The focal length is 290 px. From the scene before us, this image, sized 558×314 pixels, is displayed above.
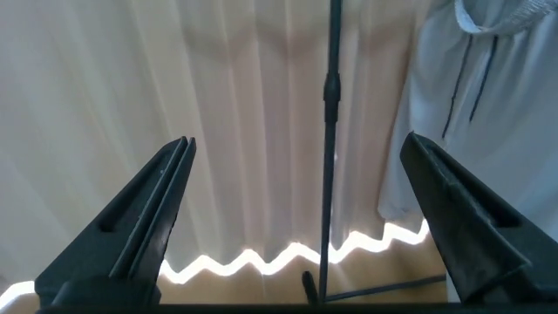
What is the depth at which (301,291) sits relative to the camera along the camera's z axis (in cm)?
79.9

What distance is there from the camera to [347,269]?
0.89 meters

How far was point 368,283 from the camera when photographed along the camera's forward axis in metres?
0.85
